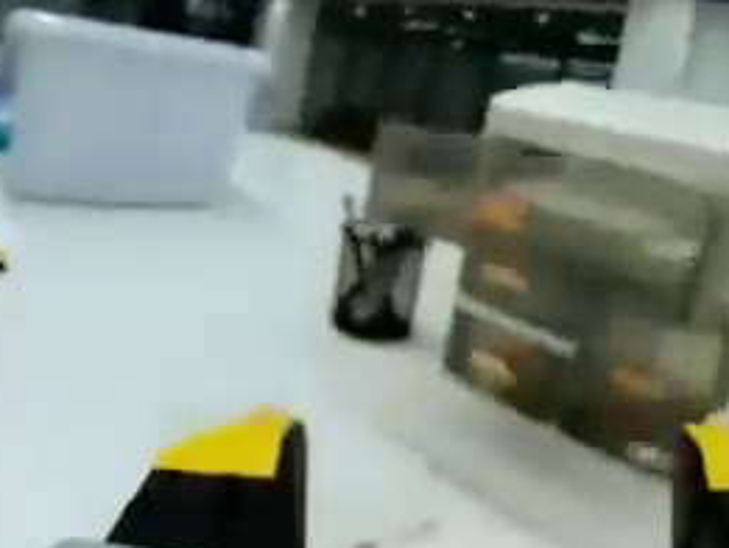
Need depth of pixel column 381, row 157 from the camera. About 36.0 cm from the camera.
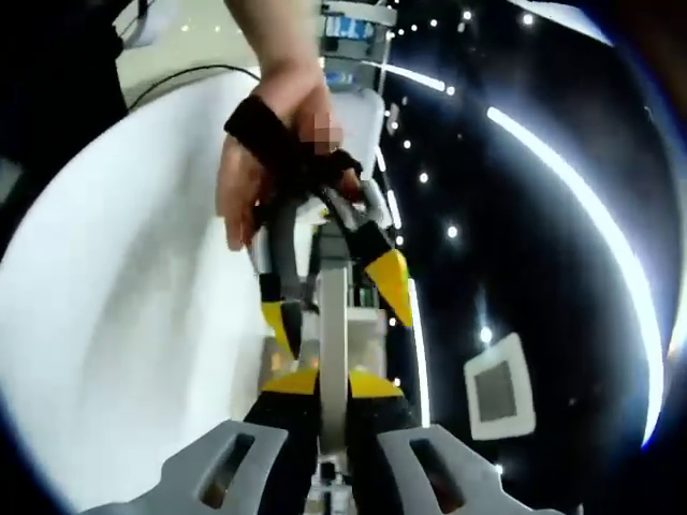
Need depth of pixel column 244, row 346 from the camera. About 32.1 cm from the camera.
